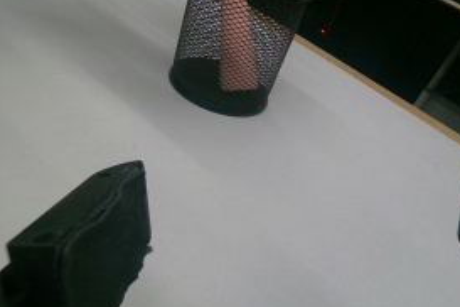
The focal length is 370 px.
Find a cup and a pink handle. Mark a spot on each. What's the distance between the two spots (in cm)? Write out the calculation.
Cup: pixel (206, 27), depth ≈ 24.6 cm
Pink handle: pixel (235, 44), depth ≈ 24.7 cm
Offset across the image ≈ 2.2 cm
Depth offset = 24.7 - 24.6 = 0.1 cm
Straight-line distance = √(offset across the image² + depth offset²) = √(2.2² + 0.1²) = 2.2 cm
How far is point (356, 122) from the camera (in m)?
0.354
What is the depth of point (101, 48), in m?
0.287
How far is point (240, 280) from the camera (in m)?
0.166
